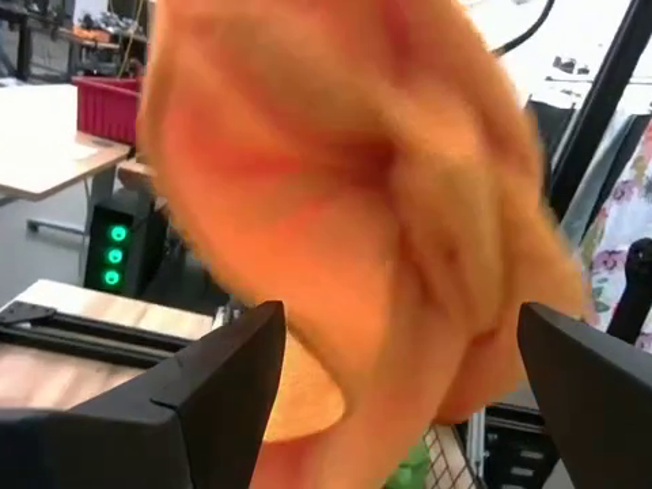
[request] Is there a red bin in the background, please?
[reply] Yes, there is.
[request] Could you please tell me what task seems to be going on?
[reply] The gripper seems to be handling a piece of soft cloth.
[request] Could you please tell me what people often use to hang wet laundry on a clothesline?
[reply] Clothes pegs
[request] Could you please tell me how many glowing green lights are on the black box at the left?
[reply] There are three glowing green lights.
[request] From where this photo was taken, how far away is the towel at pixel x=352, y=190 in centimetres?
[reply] ~13.2 centimeters.
